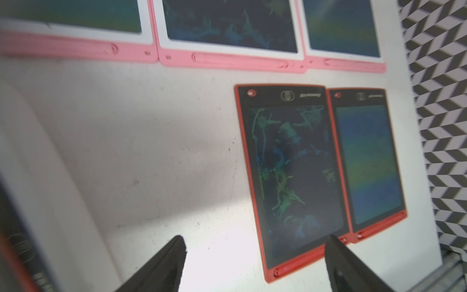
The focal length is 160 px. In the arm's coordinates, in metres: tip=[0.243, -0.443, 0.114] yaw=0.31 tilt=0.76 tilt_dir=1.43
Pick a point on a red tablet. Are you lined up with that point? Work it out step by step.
Red tablet: pixel (291, 177)
Where the gripper would land, going straight down: (208, 217)
Offset right in the picture ≈ 0.104 m
Offset up in the picture ≈ 0.040 m
Picture right, in the arm's axes = (cos(yaw), sin(yaw)) = (cos(0.31), sin(0.31)) = (0.952, 0.305)
Picture up, in the arm's axes = (-sin(yaw), cos(yaw)) = (-0.305, 0.952)
Move = offset right × picture right + offset up × picture up = 0.104 × (0.952, 0.305) + 0.040 × (-0.305, 0.952) = (0.087, 0.070) m
Goal = tip + move = (0.243, -0.443) + (0.087, 0.070) = (0.330, -0.373) m
Distance to move = √(0.087² + 0.070²) = 0.112 m
Lined up (within 0.02 m)? 0.112 ≥ 0.02, so no
